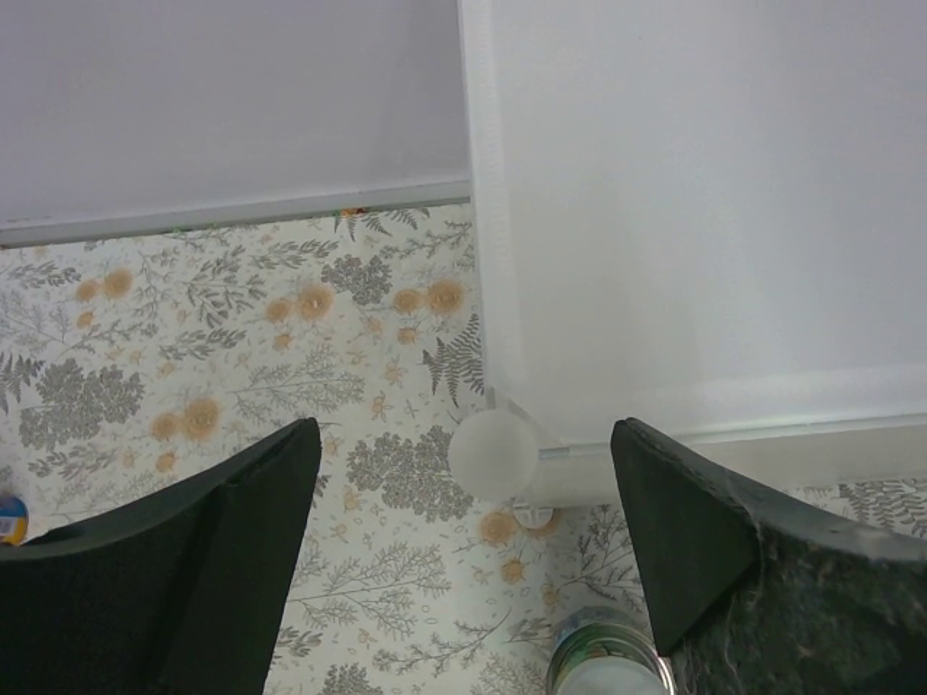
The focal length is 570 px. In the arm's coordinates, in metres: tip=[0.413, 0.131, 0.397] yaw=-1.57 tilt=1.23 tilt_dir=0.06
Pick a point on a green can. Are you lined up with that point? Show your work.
Green can: at (603, 655)
Where the gripper would land, going straight down: (501, 468)
Offset right in the picture ≈ 0.039 m
Offset up in the picture ≈ -0.084 m
Picture right, in the arm's axes = (cos(yaw), sin(yaw)) = (cos(-1.57), sin(-1.57)) = (0.001, -1.000)
Picture up, in the arm's axes = (-sin(yaw), cos(yaw)) = (1.000, 0.001)
Move = offset right × picture right + offset up × picture up = 0.039 × (0.001, -1.000) + (-0.084) × (1.000, 0.001) = (-0.084, -0.039) m
Target = tip + move = (0.413, 0.131) + (-0.084, -0.039) = (0.329, 0.092) m
Length of the move = √((-0.084)² + (-0.039)²) = 0.093 m
Lined up (within 0.02 m)? 0.093 ≥ 0.02, so no
